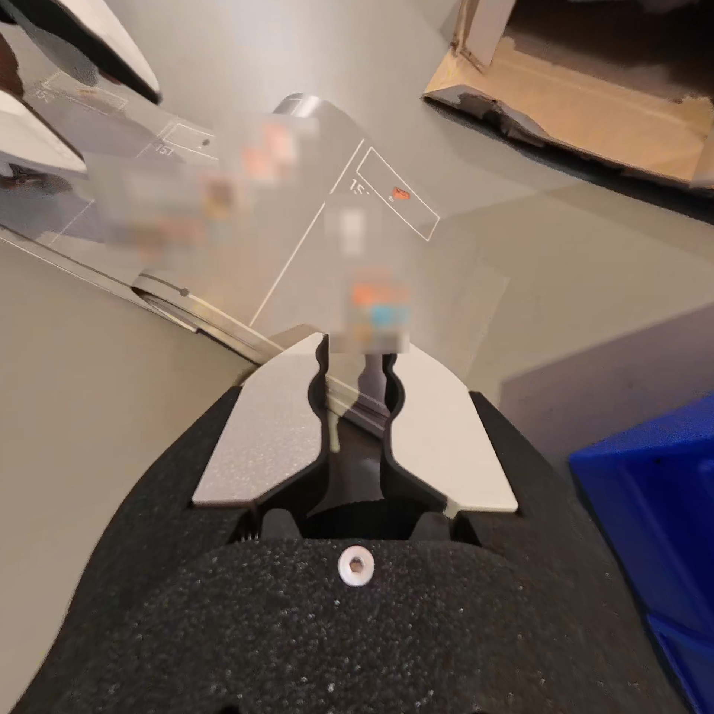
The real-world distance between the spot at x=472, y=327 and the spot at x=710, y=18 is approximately 0.405 metres.
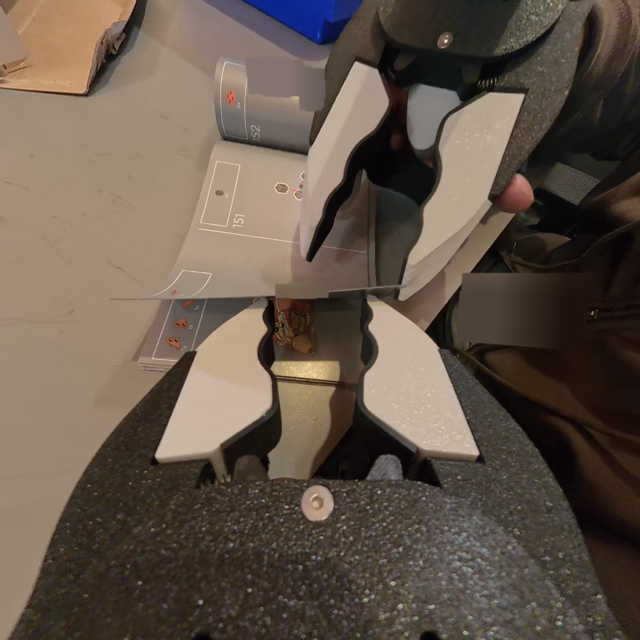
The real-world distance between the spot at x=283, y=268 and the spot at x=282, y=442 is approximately 0.104 metres.
